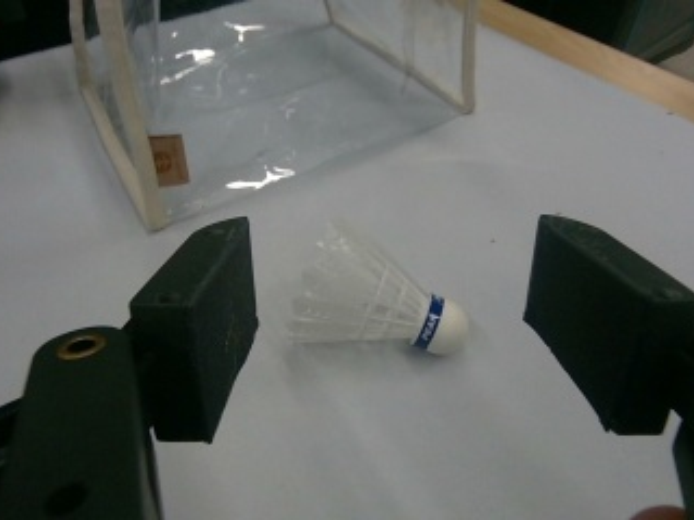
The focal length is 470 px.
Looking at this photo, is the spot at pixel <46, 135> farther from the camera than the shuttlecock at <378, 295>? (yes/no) Yes
